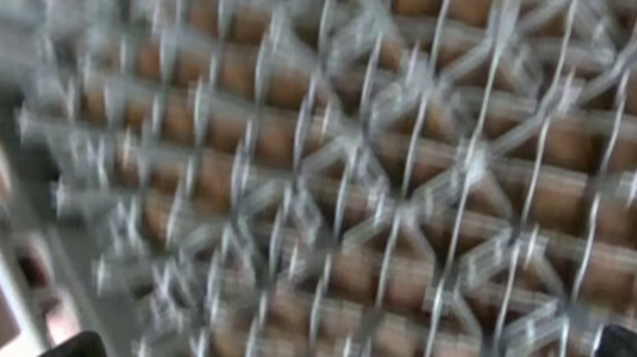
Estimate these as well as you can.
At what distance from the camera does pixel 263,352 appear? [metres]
The camera is 0.379 m from pixel 263,352.
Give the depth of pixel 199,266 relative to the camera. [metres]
The camera is 0.386 m from pixel 199,266.
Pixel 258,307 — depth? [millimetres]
Depth: 377 mm.
